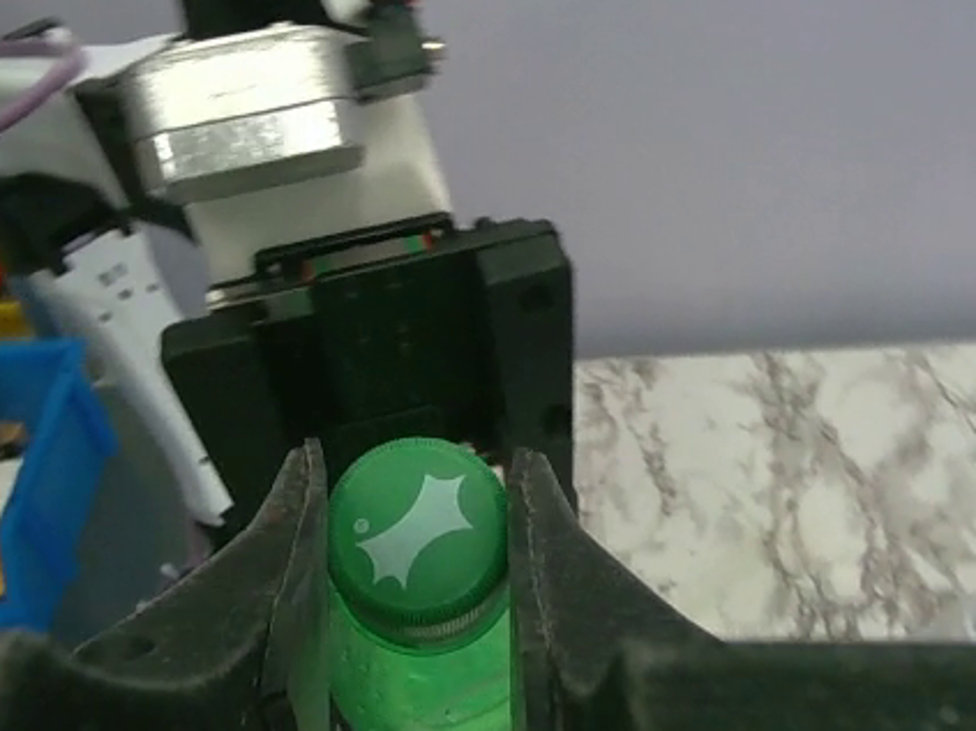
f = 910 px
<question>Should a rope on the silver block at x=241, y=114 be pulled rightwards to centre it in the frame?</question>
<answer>yes</answer>
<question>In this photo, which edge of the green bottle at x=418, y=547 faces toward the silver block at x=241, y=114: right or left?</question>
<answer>left</answer>
